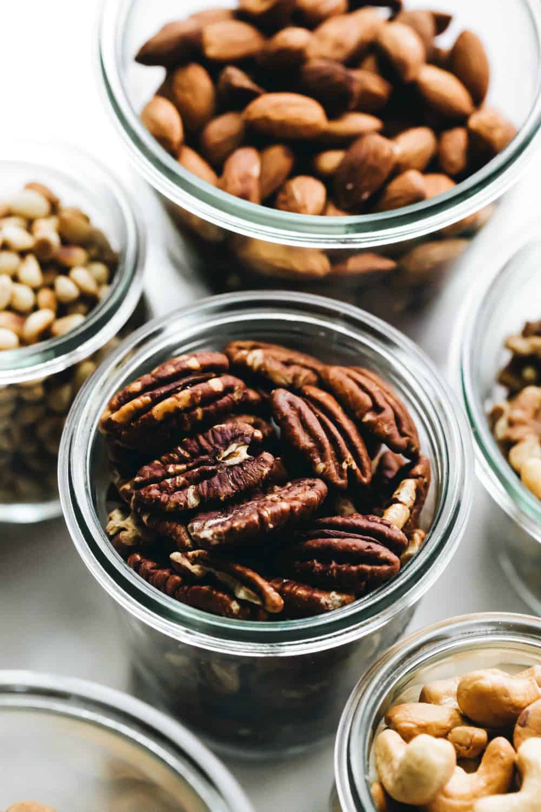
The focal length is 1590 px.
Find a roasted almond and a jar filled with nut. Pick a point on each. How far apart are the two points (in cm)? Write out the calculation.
Roasted almond: at (286, 116), depth ≈ 40.3 cm
Jar filled with nut: at (265, 506), depth ≈ 34.3 cm
Offset in the image plane ≈ 9.5 cm
Depth offset = 40.3 - 34.3 = 6.0 cm
Straight-line distance = √(offset in the image plane² + depth offset²) = √(9.5² + 6.0²) = 11.2 cm
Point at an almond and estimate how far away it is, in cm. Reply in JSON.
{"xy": [281, 259], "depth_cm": 39.1}
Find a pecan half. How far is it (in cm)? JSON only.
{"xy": [204, 470], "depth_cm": 35.5}
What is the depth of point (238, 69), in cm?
41.5
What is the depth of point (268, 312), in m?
0.398
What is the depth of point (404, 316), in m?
0.432
